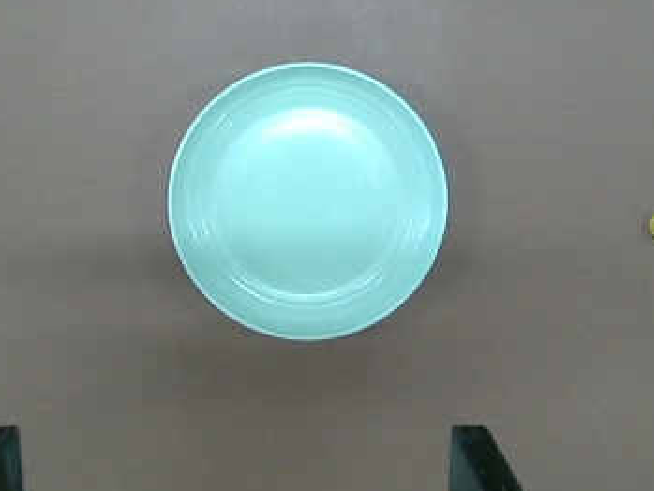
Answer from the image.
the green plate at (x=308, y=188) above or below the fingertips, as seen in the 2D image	above
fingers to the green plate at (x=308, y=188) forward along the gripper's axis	37.2 cm
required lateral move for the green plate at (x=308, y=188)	right
